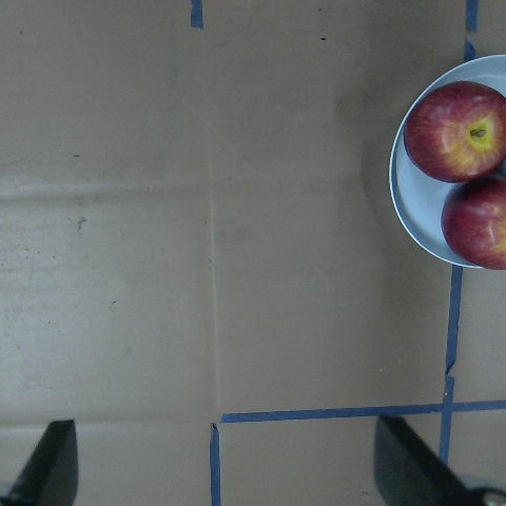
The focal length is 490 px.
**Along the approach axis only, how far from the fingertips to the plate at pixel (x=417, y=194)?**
29 cm.

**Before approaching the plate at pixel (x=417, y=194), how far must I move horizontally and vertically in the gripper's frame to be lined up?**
Right by 19 cm, then up by 8 cm.

